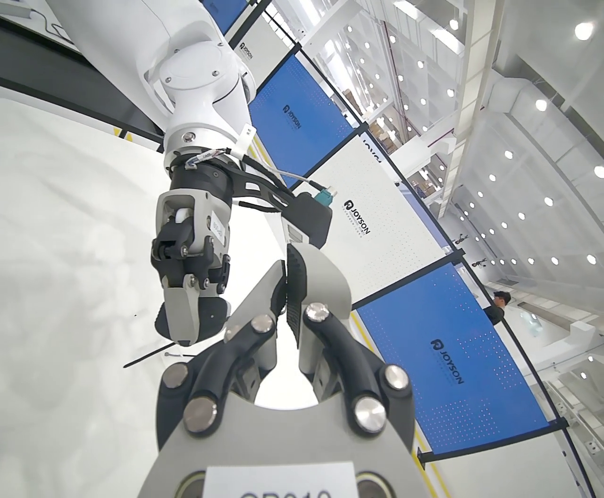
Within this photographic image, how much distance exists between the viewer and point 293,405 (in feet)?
1.349

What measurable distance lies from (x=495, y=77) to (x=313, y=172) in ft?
11.299

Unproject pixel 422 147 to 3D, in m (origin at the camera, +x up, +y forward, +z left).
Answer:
(1.604, 3.895, -2.190)

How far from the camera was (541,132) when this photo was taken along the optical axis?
2825mm

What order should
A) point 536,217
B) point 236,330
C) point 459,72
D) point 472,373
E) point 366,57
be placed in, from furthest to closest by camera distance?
point 366,57
point 536,217
point 459,72
point 472,373
point 236,330

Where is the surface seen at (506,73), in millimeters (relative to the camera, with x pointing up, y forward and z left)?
(2242, 2821, -2852)

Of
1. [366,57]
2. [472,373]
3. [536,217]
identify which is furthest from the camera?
[366,57]

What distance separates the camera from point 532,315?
13.698 feet

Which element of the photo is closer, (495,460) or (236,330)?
(236,330)

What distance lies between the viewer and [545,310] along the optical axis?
3.955 meters

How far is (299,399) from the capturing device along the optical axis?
16.95 inches

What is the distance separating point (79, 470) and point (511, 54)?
175.72 inches

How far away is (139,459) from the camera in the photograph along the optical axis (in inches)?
8.65

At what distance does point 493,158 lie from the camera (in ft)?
12.871

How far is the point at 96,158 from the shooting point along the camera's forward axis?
1.155 feet

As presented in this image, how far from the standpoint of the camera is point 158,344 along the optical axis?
0.299m

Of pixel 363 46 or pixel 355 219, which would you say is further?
pixel 363 46

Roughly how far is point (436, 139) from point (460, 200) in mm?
2087

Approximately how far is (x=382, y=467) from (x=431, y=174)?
5.919m

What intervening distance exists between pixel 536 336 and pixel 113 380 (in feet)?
19.591

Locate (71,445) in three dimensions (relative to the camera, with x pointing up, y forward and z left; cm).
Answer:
(-18.6, 18.6, 20.2)

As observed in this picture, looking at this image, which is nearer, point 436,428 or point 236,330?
point 236,330

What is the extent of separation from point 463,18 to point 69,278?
4.494 m
